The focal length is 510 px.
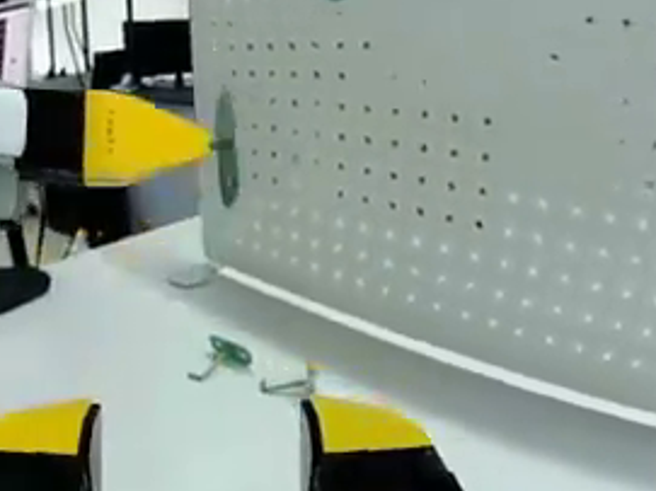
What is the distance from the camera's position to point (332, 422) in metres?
0.099

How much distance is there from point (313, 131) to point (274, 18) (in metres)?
0.110

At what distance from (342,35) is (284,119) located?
4.00 inches

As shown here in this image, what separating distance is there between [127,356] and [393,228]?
0.255 meters

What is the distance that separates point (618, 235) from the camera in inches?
12.62

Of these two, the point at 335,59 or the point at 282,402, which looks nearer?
the point at 282,402

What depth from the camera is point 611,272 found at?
1.087 ft

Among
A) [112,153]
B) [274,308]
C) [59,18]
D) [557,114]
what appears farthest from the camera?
[59,18]

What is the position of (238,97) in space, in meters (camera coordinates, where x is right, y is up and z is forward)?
(-0.087, 0.147, 0.488)

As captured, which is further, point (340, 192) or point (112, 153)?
point (340, 192)

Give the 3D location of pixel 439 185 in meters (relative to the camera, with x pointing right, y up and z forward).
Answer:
(0.088, 0.045, 0.394)

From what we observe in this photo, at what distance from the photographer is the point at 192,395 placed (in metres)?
0.382

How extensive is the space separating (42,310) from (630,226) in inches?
21.03

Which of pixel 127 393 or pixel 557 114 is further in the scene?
pixel 127 393

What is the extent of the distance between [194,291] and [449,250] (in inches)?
11.10

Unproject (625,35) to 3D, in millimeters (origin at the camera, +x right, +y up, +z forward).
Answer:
(204, 122, 274)

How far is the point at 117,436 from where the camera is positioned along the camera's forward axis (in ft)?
1.073

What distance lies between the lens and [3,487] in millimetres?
66

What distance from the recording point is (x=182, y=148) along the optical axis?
6.49 inches

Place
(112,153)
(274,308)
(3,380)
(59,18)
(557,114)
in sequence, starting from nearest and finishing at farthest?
(112,153) → (557,114) → (3,380) → (274,308) → (59,18)

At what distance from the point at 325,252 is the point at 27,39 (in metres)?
0.575

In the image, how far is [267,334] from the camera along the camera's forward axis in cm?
47.1

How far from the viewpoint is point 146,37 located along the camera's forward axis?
2643mm
